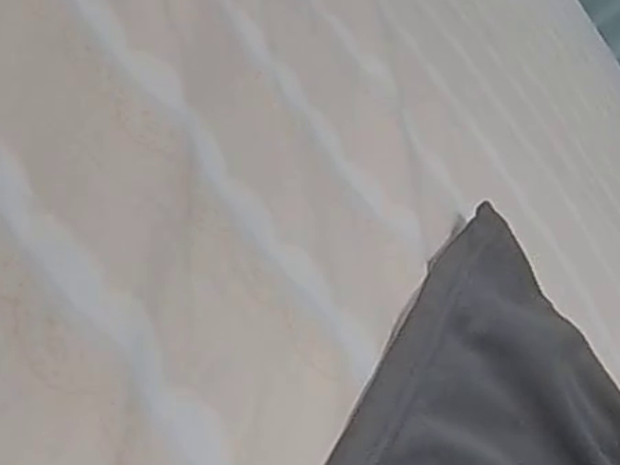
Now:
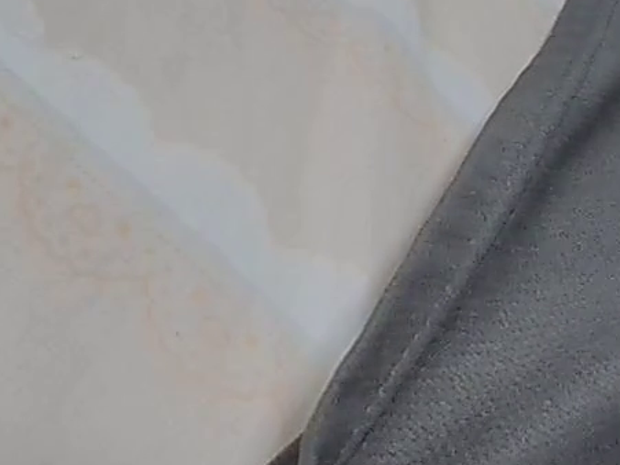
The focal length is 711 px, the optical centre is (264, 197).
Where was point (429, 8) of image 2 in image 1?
out of view
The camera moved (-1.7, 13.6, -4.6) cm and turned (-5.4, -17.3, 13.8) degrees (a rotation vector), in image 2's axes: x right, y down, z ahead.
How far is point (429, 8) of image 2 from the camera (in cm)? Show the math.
Same point in image 1: out of view, so can't triangulate
Depth by eye ≈ 18.3 cm
